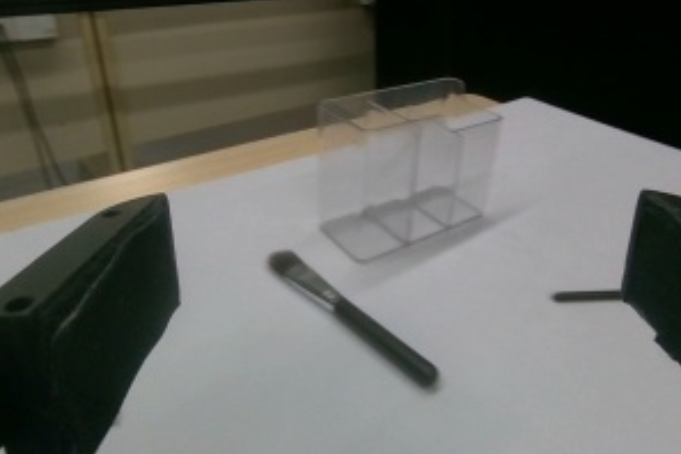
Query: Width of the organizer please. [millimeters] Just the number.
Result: 134
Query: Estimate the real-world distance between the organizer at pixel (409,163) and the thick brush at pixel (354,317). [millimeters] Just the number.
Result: 105
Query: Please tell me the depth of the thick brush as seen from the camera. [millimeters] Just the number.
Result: 287
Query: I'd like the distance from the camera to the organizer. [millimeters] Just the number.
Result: 327
